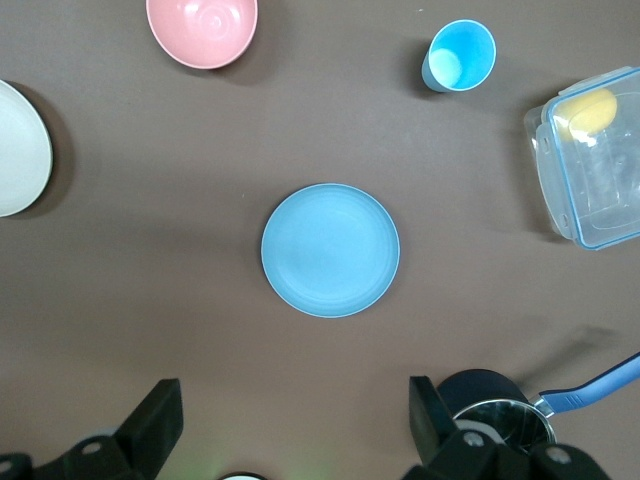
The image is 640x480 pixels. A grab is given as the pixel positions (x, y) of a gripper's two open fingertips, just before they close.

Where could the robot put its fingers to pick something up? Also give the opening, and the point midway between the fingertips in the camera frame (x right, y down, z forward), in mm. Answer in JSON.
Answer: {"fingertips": [[424, 89], [440, 74]], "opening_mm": 26, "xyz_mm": [142, -207, 498]}

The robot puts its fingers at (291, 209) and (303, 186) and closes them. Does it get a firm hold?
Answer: No

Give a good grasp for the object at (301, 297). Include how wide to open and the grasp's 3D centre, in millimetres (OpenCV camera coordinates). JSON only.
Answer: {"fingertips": [[333, 294], [346, 317]], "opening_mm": 43, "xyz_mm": [27, 99, 595]}

